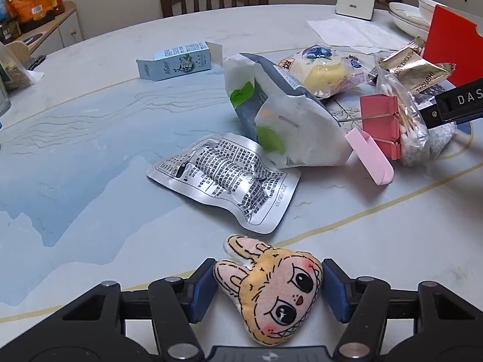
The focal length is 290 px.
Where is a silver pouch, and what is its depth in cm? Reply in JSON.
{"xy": [229, 177], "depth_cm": 19.7}
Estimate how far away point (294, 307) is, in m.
0.13
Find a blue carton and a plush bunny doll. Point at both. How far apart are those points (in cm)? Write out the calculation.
Blue carton: at (177, 62), depth: about 31.8 cm
Plush bunny doll: at (276, 298), depth: about 12.7 cm
Offset across the image: about 23.7 cm
Depth offset = 31.8 - 12.7 = 19.1 cm
Straight-line distance = sqrt(offset across the image^2 + depth offset^2) = sqrt(23.7^2 + 19.1^2) = 30.4 cm
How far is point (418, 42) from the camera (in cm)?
29.2
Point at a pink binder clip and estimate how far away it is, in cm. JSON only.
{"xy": [380, 118], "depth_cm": 21.6}
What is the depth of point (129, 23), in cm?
96.8
